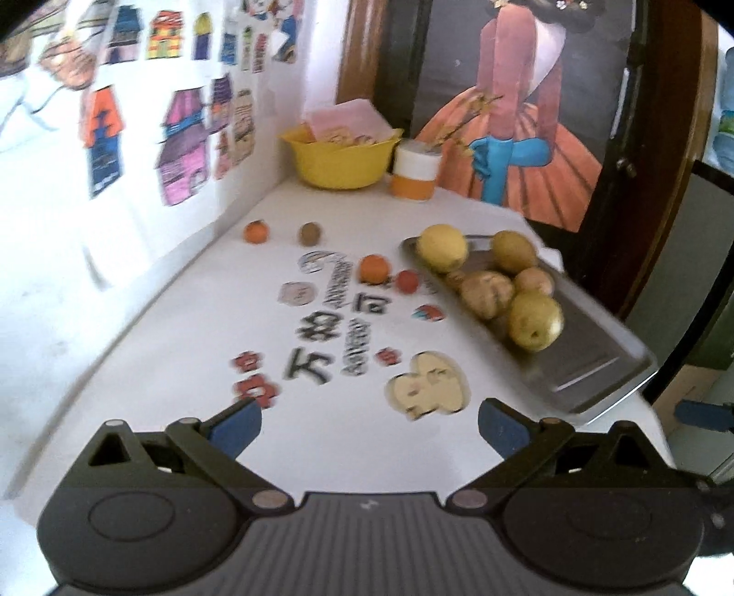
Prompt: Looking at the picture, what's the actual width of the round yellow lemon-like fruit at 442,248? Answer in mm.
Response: 57

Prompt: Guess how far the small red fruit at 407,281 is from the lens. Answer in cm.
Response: 33.6

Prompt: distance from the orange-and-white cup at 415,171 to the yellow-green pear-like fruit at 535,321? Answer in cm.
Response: 38.4

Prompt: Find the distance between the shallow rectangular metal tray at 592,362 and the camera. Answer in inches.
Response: 11.3

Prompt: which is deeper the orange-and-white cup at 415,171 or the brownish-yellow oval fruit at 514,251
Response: orange-and-white cup

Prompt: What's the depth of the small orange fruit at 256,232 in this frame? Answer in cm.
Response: 37.7

